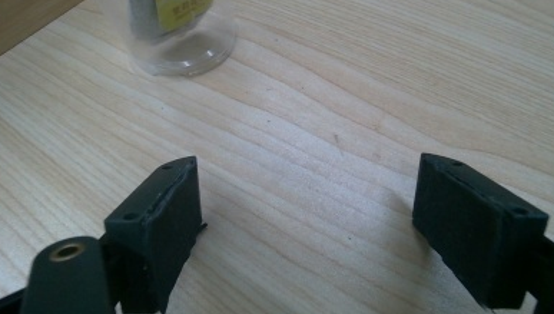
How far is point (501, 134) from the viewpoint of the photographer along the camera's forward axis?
119mm

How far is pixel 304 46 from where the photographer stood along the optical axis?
143 mm

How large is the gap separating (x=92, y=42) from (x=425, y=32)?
159mm

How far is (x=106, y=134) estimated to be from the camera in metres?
0.121

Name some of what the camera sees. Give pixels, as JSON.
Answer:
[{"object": "clear cup", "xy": [175, 29]}]

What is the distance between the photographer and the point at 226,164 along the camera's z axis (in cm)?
11.4

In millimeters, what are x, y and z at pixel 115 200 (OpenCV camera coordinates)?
(-56, 15, 108)

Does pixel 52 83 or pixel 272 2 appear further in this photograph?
pixel 272 2

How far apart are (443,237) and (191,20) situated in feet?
0.378

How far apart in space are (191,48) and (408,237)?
0.111 metres

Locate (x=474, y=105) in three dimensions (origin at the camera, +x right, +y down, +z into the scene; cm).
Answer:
(8.1, -2.1, 12.5)

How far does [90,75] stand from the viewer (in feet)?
0.447

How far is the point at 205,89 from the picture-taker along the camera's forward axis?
131 millimetres

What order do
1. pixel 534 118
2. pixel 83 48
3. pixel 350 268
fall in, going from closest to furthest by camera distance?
pixel 350 268 < pixel 534 118 < pixel 83 48

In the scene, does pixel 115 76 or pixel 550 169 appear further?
pixel 115 76

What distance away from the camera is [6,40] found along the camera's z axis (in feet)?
0.461

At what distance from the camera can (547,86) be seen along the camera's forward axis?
13.0 cm

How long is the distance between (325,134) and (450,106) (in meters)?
0.054
